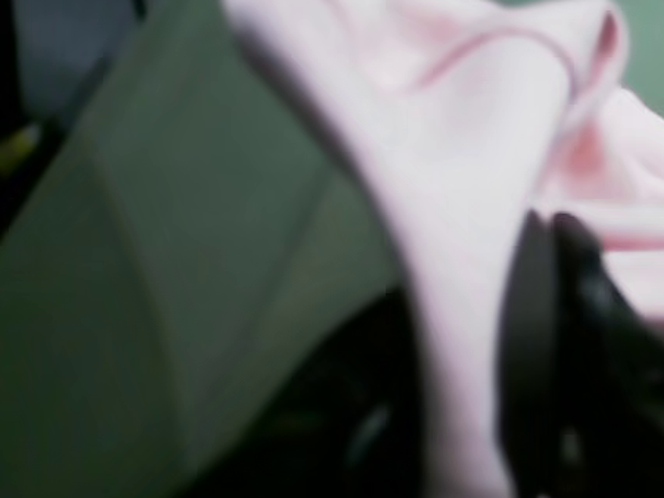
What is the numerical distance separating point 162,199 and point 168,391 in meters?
0.08

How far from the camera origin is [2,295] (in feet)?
1.07

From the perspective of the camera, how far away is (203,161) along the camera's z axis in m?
0.34

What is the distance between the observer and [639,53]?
0.34 meters

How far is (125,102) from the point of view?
35.2cm

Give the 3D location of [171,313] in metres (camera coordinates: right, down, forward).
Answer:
(-0.057, 0.025, 0.315)

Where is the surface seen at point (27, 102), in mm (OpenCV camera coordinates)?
(-273, -133, 827)

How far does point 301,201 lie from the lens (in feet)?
1.07

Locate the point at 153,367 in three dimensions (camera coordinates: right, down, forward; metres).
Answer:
(-0.062, 0.044, 0.308)

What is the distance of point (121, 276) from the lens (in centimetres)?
32.3

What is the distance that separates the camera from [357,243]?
1.044 ft

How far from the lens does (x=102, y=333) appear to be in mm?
315

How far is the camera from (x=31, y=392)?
30.9cm
